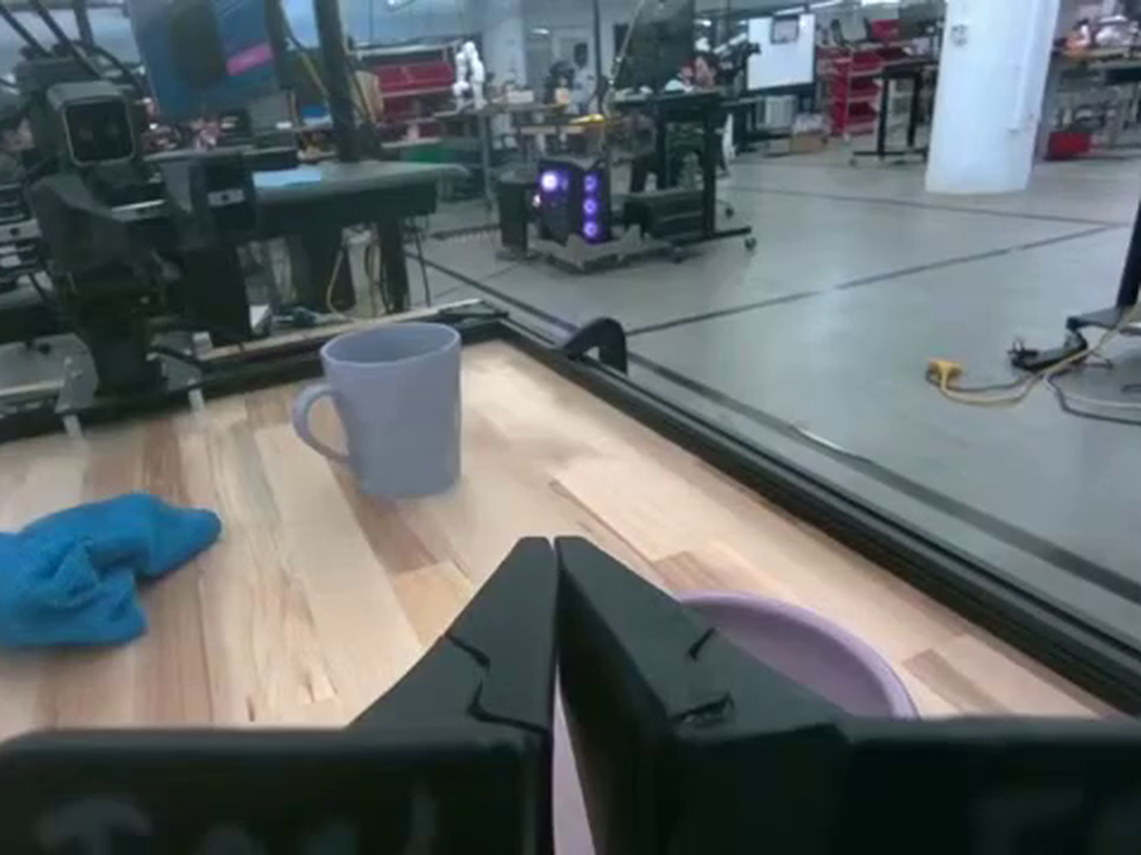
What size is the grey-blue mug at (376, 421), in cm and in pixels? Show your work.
Real size ≈ 11.4 cm
Endpoints: (376, 328), (376, 495)
Size in pixels = 495 − 328 = 167 px
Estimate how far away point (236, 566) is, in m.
0.452
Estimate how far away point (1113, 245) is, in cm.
417.5
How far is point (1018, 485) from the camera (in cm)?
213.0
